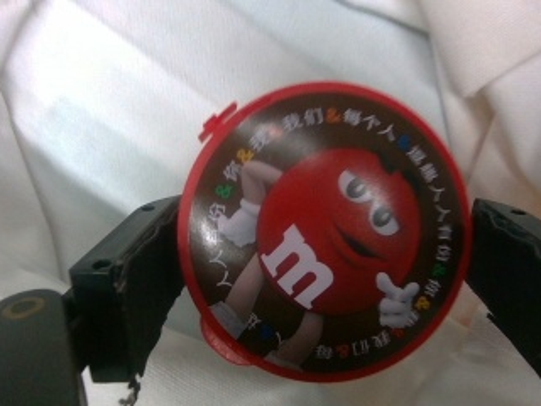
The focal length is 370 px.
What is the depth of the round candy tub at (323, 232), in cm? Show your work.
True size ≈ 6.6 cm
Edge pixels: (323, 83), (323, 381)
Apparent size = 381 − 83 = 298 px
Distance = focal length × true size ÷ apparent size = 370 × 6.6 ÷ 298 = 8.2 cm
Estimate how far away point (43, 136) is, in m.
0.137
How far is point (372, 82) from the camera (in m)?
0.156
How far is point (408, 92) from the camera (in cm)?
15.7
